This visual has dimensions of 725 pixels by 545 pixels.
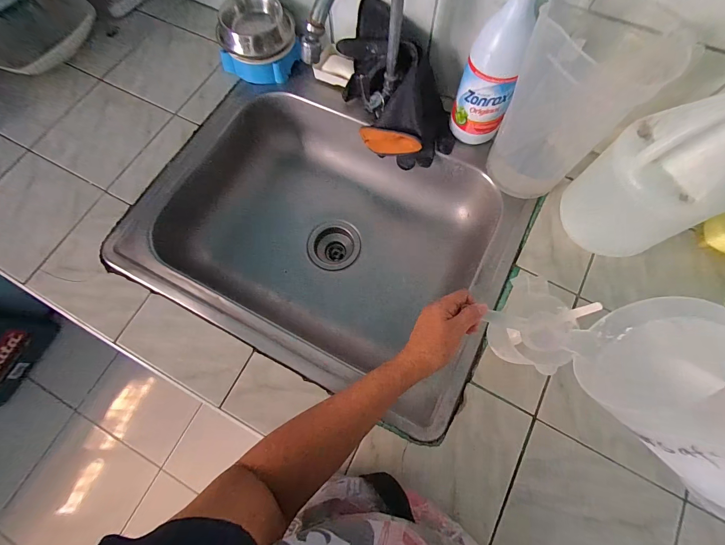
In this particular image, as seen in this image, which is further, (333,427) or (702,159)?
(702,159)

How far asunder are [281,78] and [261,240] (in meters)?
0.337

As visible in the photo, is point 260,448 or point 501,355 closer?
point 260,448

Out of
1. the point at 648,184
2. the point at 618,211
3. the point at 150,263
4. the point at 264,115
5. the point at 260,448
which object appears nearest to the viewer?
the point at 260,448

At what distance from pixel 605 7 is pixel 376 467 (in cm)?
65.7

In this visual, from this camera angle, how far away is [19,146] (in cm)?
70.0

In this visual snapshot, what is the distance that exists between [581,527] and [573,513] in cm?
1.7

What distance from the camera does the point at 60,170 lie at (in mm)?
649

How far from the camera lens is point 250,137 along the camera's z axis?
67.7cm

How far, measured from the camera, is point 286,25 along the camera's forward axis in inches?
24.33

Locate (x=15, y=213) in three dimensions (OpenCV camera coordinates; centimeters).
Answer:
(-60.5, -10.3, 55.9)

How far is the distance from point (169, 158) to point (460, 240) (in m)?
0.593

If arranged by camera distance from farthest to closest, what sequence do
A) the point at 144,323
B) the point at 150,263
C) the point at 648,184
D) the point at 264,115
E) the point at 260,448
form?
1. the point at 264,115
2. the point at 150,263
3. the point at 144,323
4. the point at 648,184
5. the point at 260,448

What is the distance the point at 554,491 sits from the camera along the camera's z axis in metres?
0.433

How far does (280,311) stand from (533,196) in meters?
0.506

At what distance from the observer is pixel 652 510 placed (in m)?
0.419

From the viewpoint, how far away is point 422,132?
57.6cm

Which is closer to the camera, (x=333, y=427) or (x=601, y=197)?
(x=333, y=427)

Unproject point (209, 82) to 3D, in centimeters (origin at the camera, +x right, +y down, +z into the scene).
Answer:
(-30.9, -38.5, 64.9)

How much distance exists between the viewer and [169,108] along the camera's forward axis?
0.669 metres

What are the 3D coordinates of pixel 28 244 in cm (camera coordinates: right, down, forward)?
(-60.9, -5.0, 58.4)

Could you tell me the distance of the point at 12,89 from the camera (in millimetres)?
698

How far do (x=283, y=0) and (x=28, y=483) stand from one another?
1.530 m
